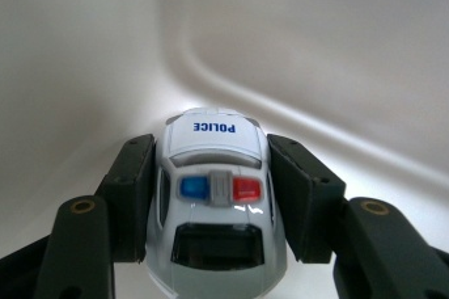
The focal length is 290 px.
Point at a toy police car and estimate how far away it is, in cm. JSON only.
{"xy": [214, 201], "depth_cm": 7.5}
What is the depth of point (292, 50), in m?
0.123
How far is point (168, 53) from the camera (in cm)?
13.1
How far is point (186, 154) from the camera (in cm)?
8.3
